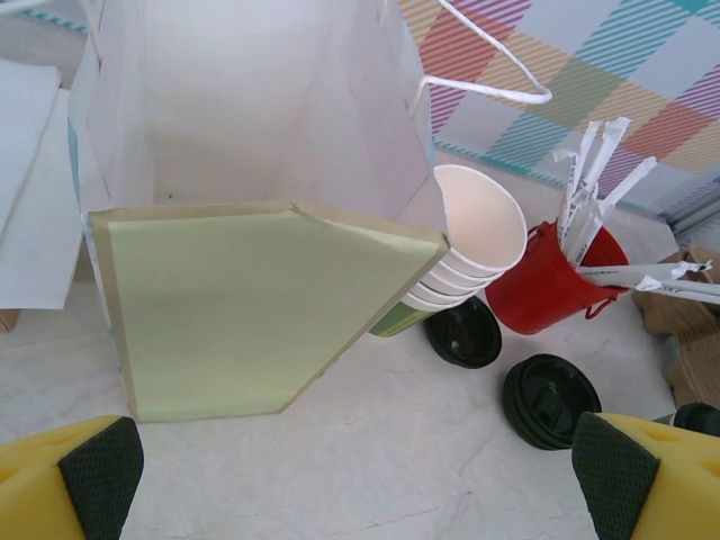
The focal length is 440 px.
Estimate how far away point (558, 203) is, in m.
0.657
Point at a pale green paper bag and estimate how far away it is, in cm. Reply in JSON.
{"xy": [236, 303], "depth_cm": 16.9}
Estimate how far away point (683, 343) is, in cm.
53.9
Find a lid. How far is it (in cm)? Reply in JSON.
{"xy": [464, 332], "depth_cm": 46.7}
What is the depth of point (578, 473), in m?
0.092
